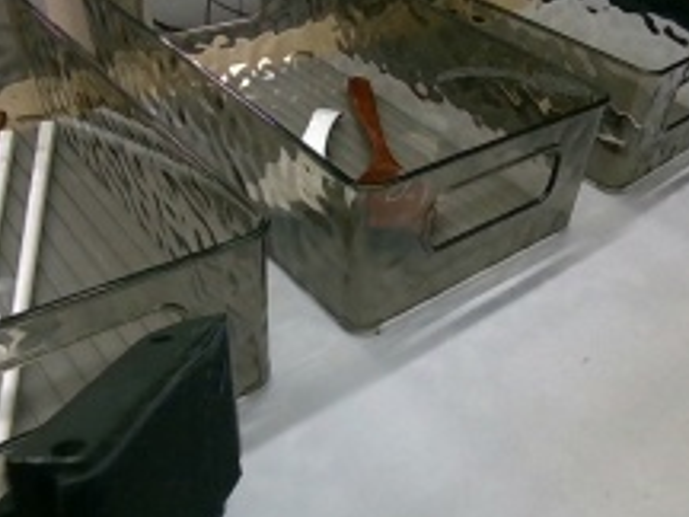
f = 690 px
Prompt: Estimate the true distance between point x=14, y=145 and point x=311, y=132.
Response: 0.157 m

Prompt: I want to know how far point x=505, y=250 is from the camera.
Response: 0.336 m

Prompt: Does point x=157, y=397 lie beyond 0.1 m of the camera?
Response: no

